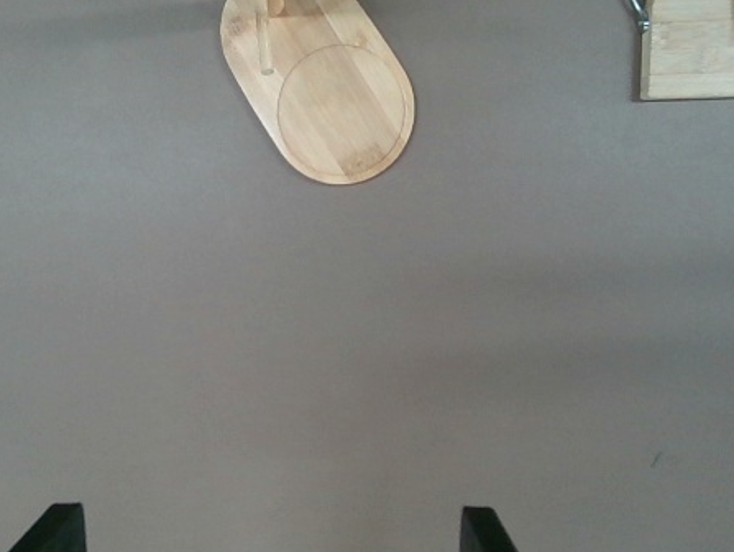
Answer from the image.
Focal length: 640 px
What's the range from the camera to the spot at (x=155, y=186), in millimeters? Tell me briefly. The distance from the camera to the spot at (x=155, y=186) is 613 mm.
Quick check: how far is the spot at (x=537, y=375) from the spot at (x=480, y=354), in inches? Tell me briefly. The distance separating the spot at (x=537, y=375) and the spot at (x=480, y=354) is roughly 2.5 in.
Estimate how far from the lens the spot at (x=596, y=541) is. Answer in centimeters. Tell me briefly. The distance between the lens and the spot at (x=596, y=541) is 68.3 cm.
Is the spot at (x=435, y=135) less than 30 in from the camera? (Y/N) Y
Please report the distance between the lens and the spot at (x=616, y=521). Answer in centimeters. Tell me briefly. From where the picture was taken, the spot at (x=616, y=521) is about 68.2 cm away.
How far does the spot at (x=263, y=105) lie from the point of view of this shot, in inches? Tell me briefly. Relative to the camera, the spot at (x=263, y=105) sits at a depth of 23.7 in.
